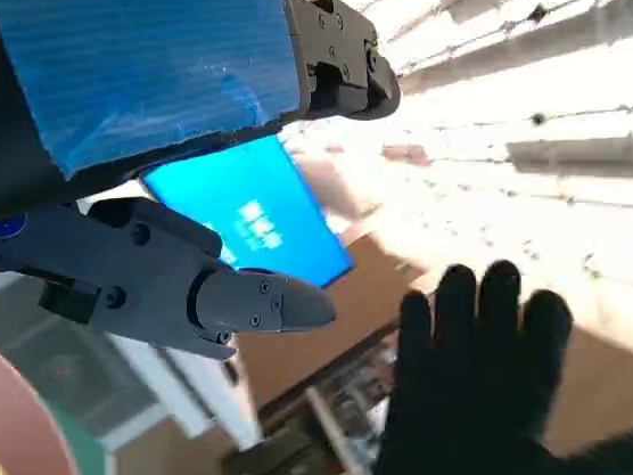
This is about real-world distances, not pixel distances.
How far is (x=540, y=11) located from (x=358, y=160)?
3.133m

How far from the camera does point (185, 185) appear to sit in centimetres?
105.2

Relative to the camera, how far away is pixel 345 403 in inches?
130.48

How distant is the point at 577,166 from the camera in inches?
120.49

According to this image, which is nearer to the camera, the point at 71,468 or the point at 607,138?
the point at 71,468

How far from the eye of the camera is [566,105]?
9.578 ft

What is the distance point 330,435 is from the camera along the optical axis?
2.968 m

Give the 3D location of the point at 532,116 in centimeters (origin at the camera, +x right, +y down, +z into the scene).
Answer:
(154.0, -86.2, 319.8)

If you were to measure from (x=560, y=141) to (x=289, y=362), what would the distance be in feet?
8.452

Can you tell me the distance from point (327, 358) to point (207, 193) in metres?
2.757

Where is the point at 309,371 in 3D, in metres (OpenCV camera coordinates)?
(-0.059, 1.057, 3.502)

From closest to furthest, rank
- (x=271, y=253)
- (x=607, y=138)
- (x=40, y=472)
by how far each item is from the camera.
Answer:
(x=40, y=472) < (x=271, y=253) < (x=607, y=138)

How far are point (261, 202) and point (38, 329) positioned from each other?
73.0cm

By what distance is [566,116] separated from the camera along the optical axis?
2.954m

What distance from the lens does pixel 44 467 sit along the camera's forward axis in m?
0.274

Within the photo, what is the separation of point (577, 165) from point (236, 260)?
2.829 metres

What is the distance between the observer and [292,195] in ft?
3.839

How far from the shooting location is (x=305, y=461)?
2.837m

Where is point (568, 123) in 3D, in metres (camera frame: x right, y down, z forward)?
(1.666, -0.753, 2.957)

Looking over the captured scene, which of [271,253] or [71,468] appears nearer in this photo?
[71,468]

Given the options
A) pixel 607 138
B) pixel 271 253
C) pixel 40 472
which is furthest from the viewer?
pixel 607 138

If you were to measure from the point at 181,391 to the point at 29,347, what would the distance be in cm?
48.7
